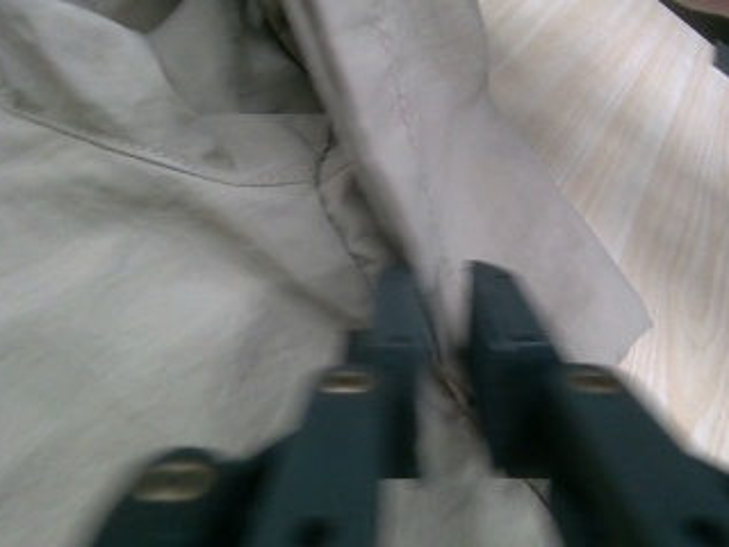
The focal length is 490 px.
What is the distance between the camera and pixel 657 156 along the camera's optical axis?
0.230 m

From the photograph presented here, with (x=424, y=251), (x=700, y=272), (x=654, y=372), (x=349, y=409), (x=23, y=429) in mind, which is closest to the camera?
(x=349, y=409)

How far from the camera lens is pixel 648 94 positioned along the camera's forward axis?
0.263 meters

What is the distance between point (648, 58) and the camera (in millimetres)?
292

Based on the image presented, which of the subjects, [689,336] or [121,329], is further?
[689,336]

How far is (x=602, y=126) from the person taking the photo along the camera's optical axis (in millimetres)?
225

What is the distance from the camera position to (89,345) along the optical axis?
10.1 centimetres

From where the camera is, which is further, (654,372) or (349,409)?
(654,372)

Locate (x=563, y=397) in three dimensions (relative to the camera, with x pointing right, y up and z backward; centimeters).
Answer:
(2.8, -1.7, -6.7)

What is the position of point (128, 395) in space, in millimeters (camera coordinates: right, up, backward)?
(-44, -23, -94)

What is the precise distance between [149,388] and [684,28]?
1.418ft

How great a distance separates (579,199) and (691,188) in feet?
0.275

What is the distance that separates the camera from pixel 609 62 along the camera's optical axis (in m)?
0.265

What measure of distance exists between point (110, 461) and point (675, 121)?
299 millimetres

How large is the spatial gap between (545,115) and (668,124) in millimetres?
96

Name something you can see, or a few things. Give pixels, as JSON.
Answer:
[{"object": "fabric", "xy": [440, 240]}]

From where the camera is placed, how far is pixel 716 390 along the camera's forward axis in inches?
6.29

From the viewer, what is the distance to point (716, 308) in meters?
0.184
